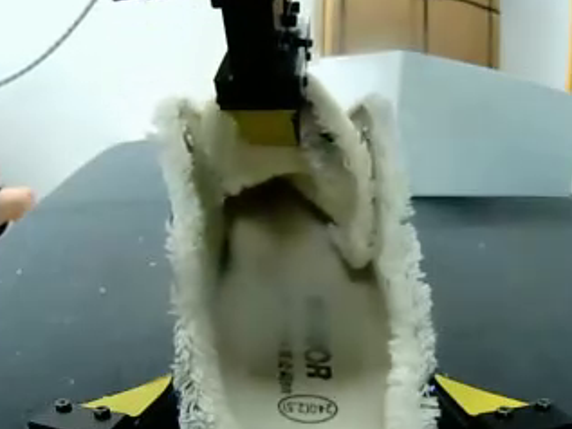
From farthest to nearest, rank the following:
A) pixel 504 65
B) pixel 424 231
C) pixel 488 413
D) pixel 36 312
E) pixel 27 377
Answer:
1. pixel 504 65
2. pixel 424 231
3. pixel 36 312
4. pixel 27 377
5. pixel 488 413

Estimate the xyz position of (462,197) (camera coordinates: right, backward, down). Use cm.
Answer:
(18.8, -37.8, -2.1)

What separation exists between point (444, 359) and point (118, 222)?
0.261 meters

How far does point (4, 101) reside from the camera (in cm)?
131.0

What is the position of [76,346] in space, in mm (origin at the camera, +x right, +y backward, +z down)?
(-99, -151, 59)

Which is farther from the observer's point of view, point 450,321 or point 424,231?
point 424,231

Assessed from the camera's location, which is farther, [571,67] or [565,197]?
[571,67]

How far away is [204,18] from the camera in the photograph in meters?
1.338

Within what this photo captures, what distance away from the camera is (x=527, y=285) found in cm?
20.7

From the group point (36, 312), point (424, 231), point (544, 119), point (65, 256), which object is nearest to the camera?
point (36, 312)

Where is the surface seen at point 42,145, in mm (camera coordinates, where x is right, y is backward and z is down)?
(-1069, -1416, -327)

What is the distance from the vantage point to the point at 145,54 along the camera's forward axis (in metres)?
1.357

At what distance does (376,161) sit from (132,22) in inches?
60.73

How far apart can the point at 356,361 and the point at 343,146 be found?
7.5 cm

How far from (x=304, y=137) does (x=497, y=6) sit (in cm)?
177.8

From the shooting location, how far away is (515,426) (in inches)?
2.40

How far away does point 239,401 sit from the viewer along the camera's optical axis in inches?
3.88

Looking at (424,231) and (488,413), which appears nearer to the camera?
(488,413)

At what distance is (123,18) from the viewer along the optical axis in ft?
4.235

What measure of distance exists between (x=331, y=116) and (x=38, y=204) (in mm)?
346

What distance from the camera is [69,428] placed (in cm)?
6.2

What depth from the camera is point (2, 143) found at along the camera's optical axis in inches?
54.04

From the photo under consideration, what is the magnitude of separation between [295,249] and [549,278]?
0.637 feet
